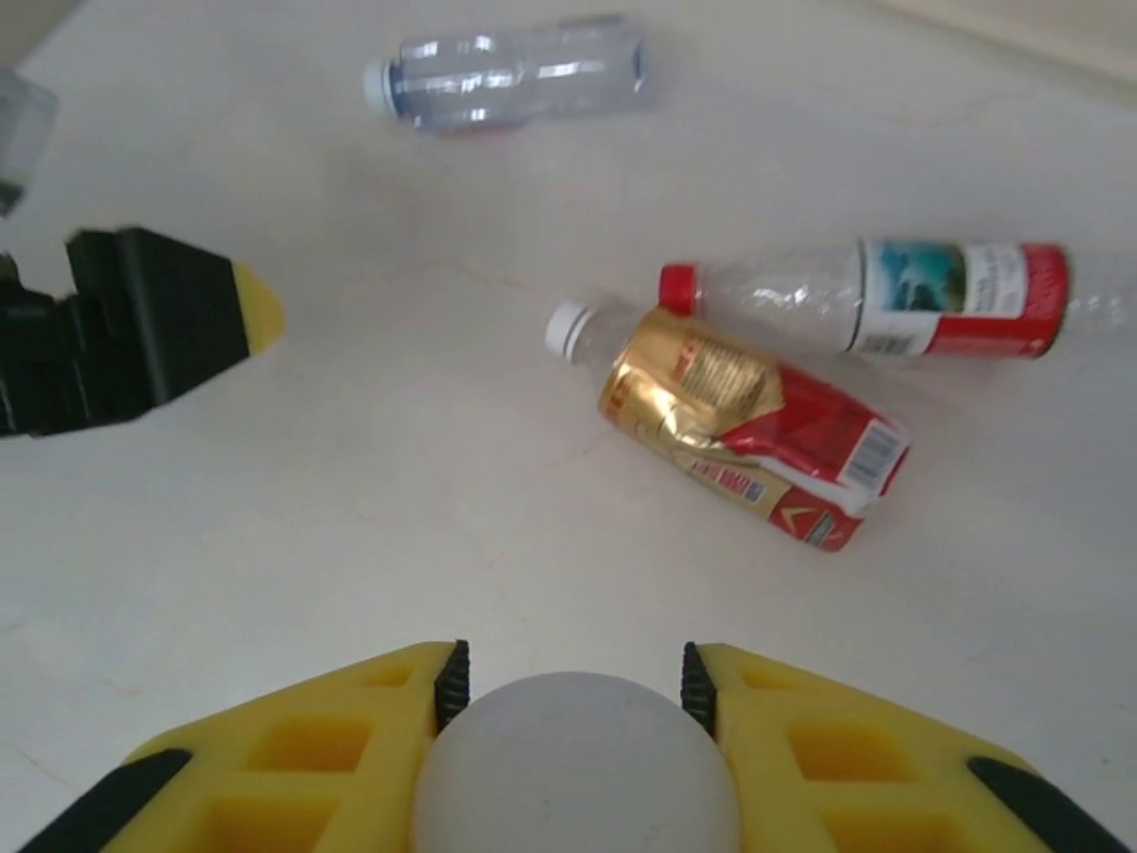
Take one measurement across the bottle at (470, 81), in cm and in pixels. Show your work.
Real size: about 17.9 cm
Endpoints: (366, 95), (646, 58)
Apparent size = sqrt((646 - 366)^2 + (95 - 58)^2) = 282 px
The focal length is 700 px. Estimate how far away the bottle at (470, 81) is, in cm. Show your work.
Distance from the camera = focal length * real size / apparent size = 700 * 17.9 / 282 = 44.4 cm
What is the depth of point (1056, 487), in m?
0.35
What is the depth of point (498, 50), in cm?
42.7
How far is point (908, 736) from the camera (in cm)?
6.8
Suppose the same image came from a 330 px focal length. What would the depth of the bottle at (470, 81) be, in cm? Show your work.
Distance from the camera = focal length * real size / apparent size = 330 * 17.9 / 282 = 20.9 cm
